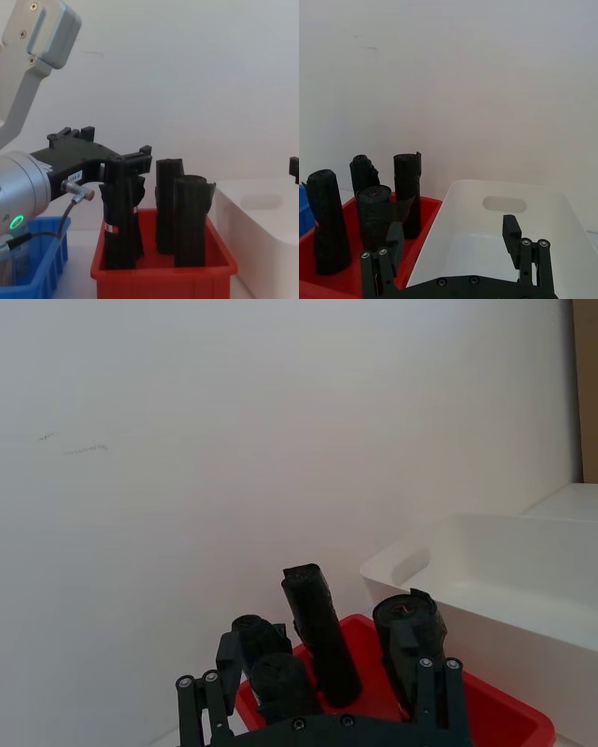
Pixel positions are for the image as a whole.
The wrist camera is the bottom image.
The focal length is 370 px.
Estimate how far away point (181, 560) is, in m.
0.44
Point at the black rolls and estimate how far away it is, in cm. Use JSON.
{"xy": [318, 636], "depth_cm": 37.9}
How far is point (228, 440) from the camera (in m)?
0.45
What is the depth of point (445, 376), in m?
0.60
